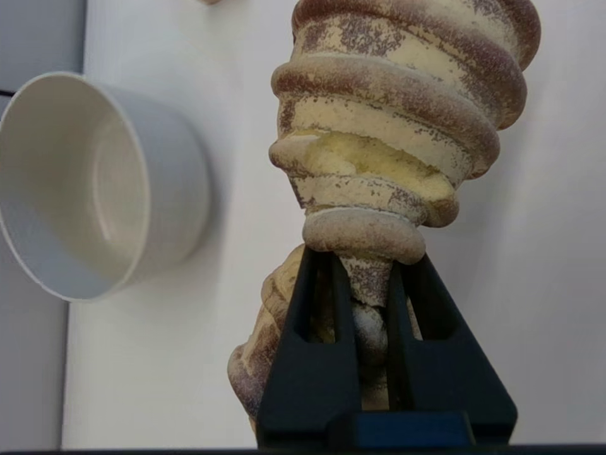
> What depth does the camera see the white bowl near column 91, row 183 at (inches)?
10.0 inches.
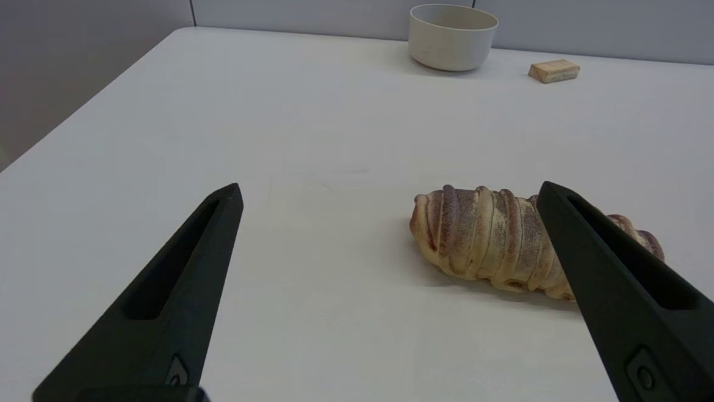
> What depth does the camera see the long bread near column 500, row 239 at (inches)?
8.8 inches.
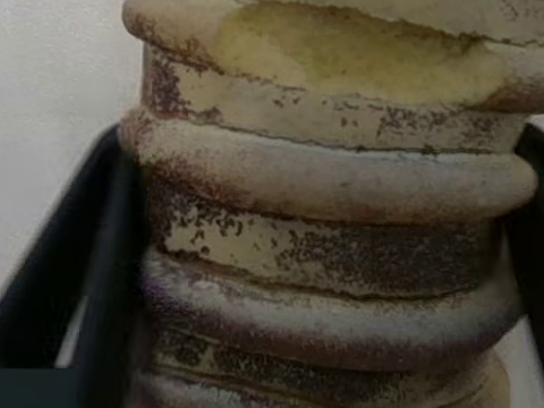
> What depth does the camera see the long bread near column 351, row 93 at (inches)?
3.5 inches.
